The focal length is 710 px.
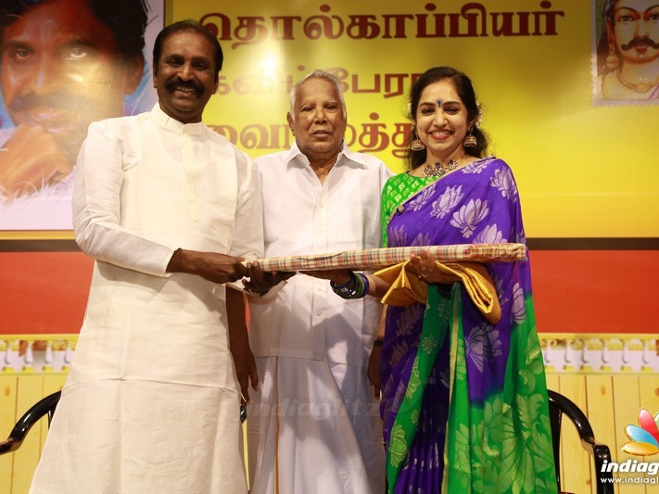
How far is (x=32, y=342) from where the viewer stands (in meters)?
3.95

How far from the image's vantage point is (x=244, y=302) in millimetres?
2678

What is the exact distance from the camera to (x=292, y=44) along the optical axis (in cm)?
411

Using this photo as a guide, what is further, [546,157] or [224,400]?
[546,157]

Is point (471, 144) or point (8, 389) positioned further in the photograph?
point (8, 389)

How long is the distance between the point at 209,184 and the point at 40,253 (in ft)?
6.26

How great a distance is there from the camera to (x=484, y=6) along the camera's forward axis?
4053 mm

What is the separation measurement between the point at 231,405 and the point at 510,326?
1.00 m

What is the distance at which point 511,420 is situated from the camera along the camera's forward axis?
238 centimetres

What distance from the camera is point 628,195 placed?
387cm

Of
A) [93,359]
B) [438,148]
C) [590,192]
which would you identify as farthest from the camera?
[590,192]

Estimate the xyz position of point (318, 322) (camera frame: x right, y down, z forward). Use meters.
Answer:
(-0.04, 0.29, 2.72)

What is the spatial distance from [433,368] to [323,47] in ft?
7.46

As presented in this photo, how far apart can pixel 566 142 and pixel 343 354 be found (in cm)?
201

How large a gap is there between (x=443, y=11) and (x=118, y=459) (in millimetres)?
3045

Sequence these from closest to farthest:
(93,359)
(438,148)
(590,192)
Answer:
(93,359), (438,148), (590,192)

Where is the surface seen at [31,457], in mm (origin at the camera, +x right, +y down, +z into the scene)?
(-1663, 1176, 3961)

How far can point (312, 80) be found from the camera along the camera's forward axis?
289cm

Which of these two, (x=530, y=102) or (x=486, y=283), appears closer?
(x=486, y=283)

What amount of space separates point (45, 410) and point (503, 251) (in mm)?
1956

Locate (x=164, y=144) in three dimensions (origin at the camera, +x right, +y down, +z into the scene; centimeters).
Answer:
(-59, -37, 254)

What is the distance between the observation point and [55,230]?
157 inches

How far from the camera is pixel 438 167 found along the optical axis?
2.72m
